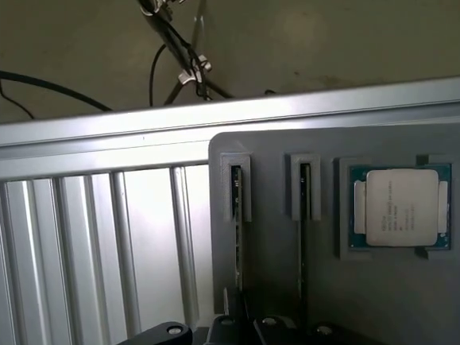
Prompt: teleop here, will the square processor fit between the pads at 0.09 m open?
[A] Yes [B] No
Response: [A] Yes

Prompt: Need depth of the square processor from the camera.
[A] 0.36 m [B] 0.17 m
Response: [B] 0.17 m

